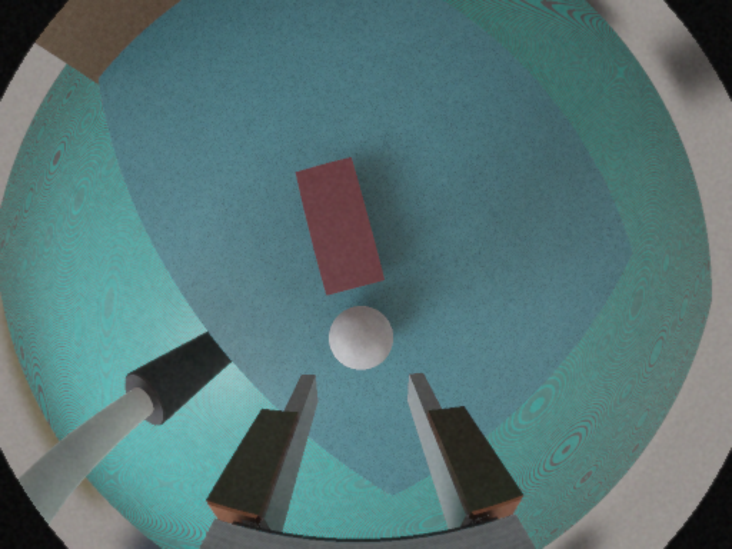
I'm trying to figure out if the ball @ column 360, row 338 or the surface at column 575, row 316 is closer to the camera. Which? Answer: The ball @ column 360, row 338.
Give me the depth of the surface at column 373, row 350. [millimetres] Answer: 199 millimetres.
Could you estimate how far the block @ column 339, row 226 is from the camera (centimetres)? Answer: 21.2 centimetres.
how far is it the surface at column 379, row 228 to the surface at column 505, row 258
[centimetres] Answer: 15.0 centimetres.
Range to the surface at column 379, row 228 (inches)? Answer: 9.8 inches.
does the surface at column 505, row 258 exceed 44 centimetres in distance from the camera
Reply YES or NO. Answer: NO.
